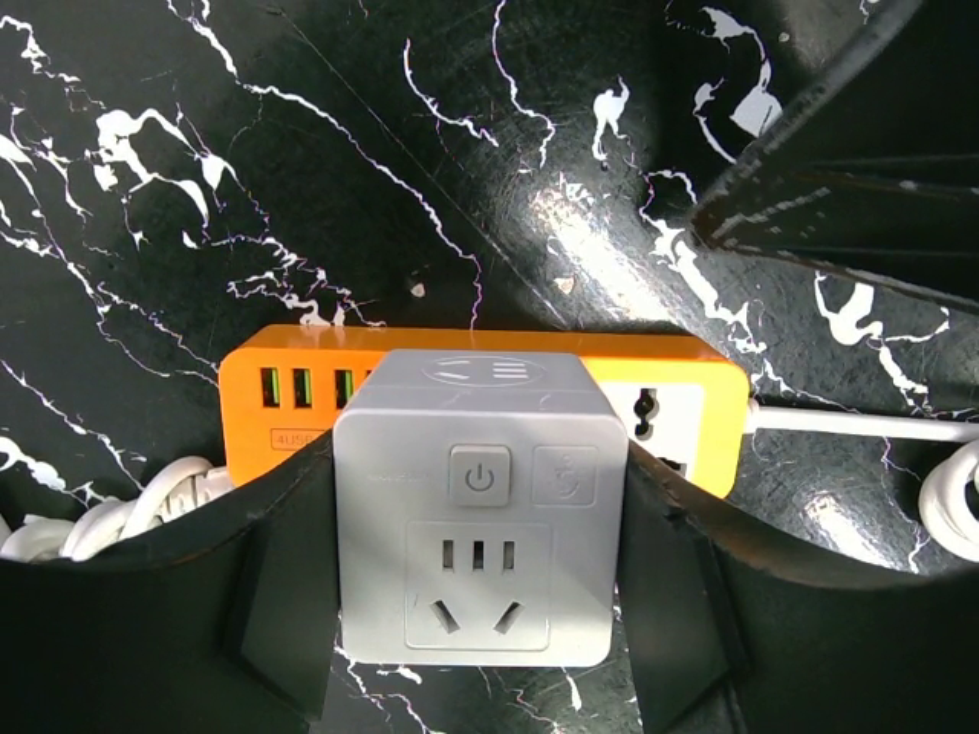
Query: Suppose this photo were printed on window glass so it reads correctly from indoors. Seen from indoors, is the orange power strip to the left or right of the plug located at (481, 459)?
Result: left
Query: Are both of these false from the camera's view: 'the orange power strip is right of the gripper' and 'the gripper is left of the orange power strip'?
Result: yes
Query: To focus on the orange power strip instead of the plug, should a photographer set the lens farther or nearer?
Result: farther
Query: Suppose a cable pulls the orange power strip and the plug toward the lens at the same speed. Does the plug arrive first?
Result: yes
